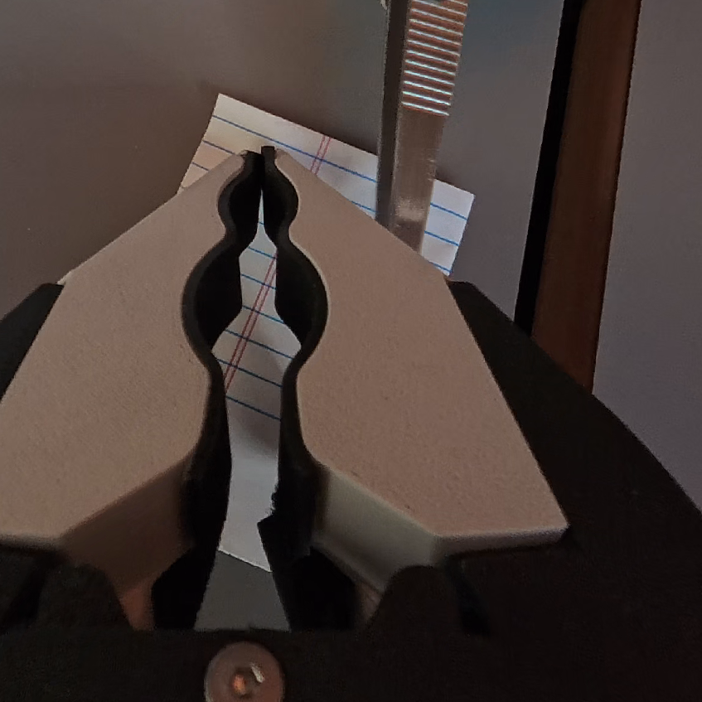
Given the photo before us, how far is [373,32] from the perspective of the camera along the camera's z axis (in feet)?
0.514

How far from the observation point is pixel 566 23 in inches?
6.85

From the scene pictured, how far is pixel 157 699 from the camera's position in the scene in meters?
0.054

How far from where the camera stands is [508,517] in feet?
0.239

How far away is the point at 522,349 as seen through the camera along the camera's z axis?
90mm
